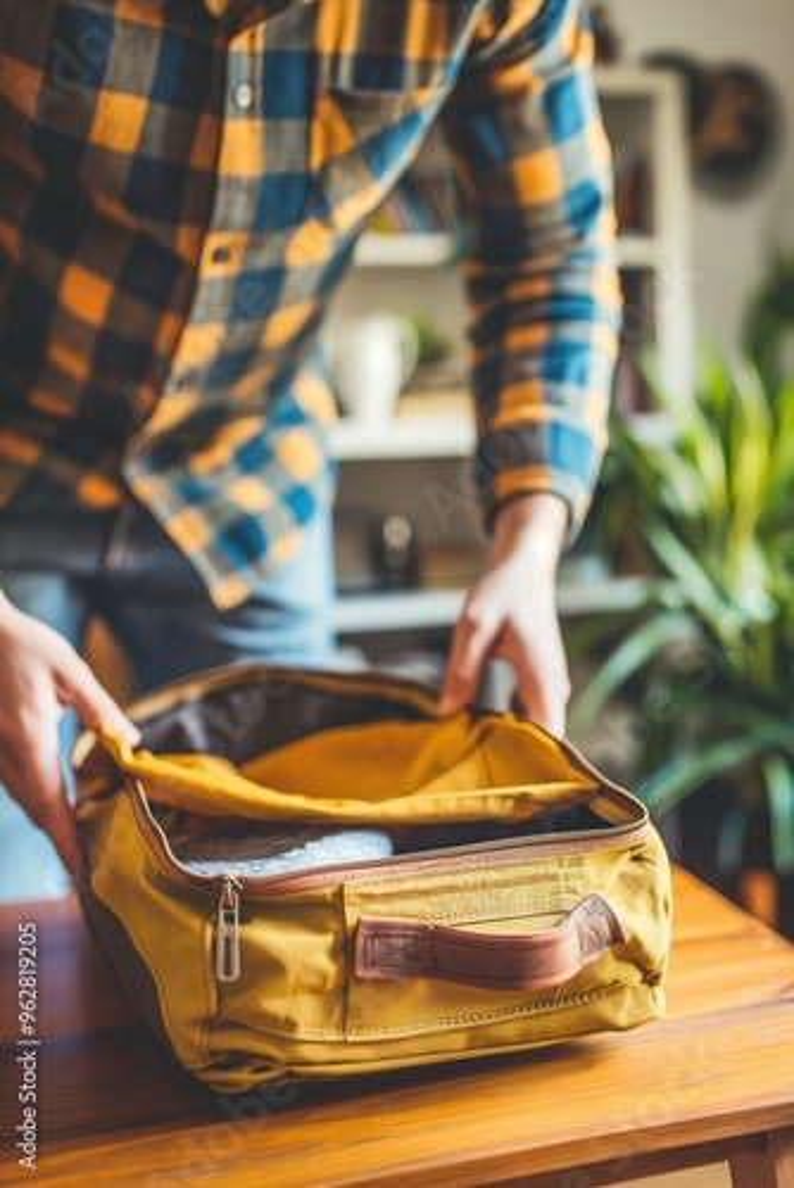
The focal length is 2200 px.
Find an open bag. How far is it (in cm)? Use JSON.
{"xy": [364, 880], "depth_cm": 133.6}
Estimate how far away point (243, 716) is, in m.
1.744
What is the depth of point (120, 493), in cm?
195.8
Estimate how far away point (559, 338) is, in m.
1.951
